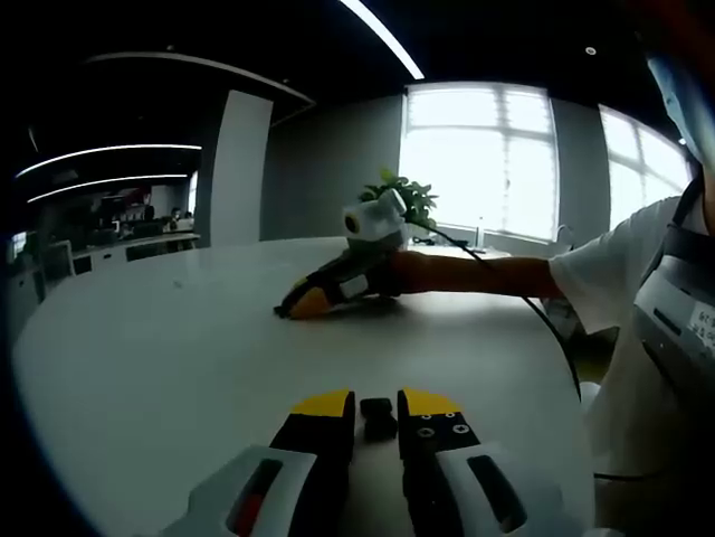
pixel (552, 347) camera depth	0.7 ft.
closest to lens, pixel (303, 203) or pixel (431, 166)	Pixel (431, 166).
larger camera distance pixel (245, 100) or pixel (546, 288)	Pixel (245, 100).
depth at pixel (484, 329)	0.9 ft.
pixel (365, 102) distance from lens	7.8 ft.
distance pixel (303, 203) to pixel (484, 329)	10.6 ft.
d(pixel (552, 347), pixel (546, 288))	0.4 ft.
